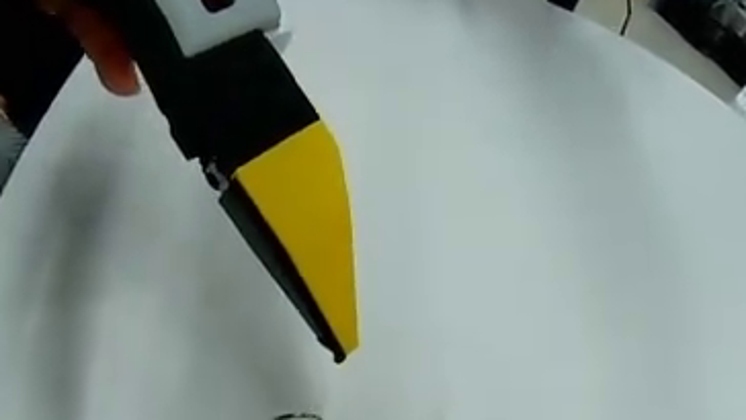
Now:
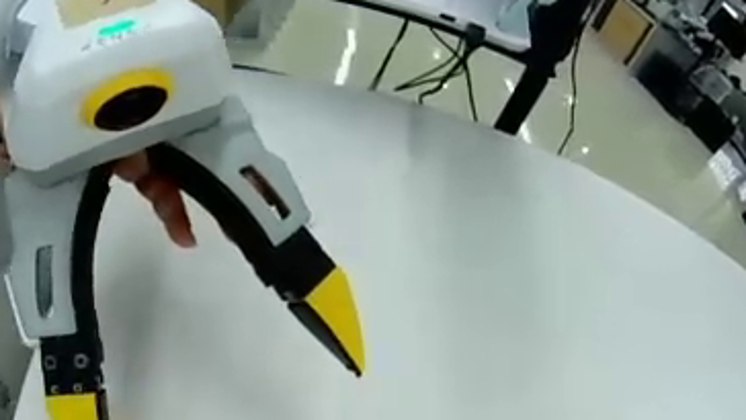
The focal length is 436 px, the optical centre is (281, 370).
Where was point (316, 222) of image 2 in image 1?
[362, 70]
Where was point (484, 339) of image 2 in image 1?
[608, 216]
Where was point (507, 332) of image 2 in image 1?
[630, 211]
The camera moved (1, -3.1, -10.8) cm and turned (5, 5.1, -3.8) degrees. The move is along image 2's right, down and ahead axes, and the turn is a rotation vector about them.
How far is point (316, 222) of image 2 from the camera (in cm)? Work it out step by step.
Same point in image 1: (362, 70)
Lens distortion: too large to triangulate
Depth by eye ≈ 32.3 cm
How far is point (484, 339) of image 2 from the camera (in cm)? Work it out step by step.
Same point in image 1: (608, 216)
Lens distortion: too large to triangulate
Depth by eye ≈ 30.1 cm
